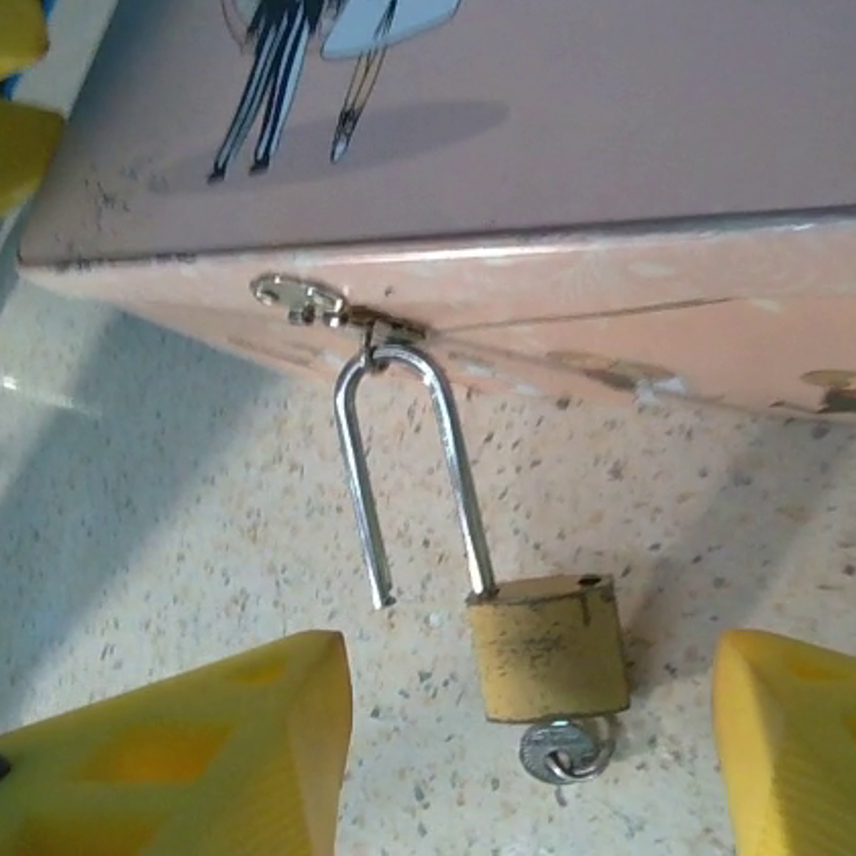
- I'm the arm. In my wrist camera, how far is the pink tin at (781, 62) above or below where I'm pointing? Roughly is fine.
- Offset is 0.06m up.
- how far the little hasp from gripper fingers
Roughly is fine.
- 0.08m away.
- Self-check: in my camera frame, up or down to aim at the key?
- Down, in its own frame.
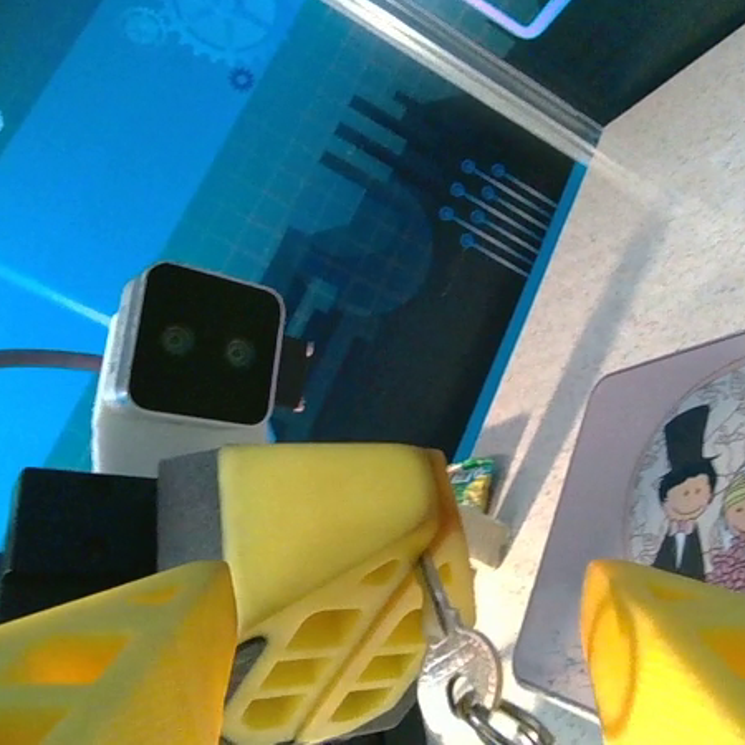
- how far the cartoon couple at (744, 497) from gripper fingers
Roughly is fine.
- 0.21m away.
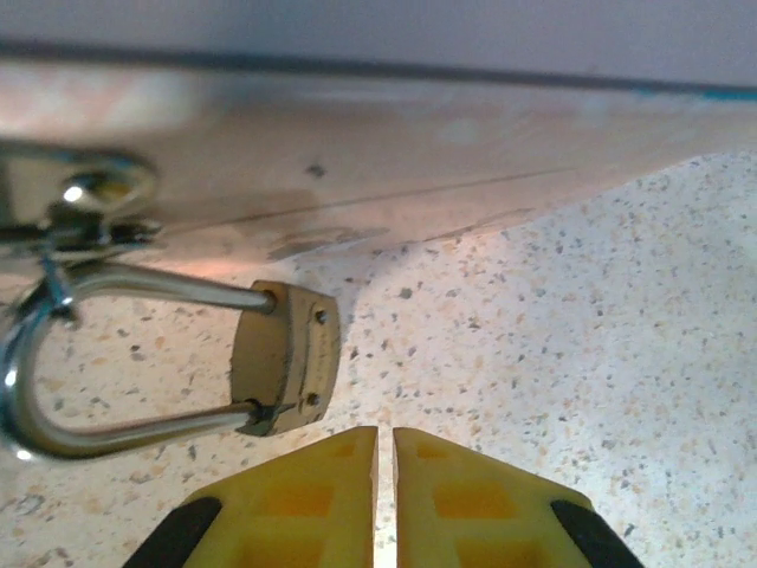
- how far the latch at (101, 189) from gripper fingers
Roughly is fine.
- 0.07m away.
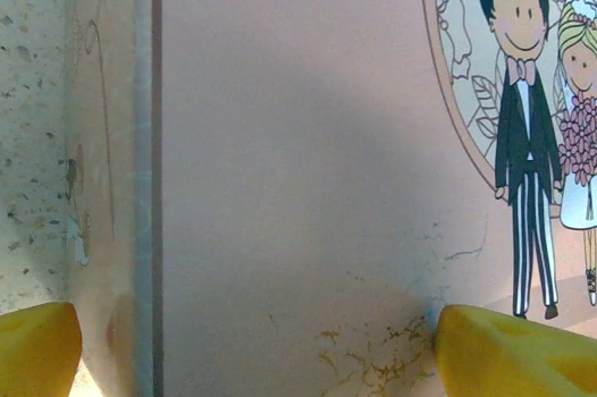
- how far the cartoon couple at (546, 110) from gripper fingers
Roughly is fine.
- 0.09m away.
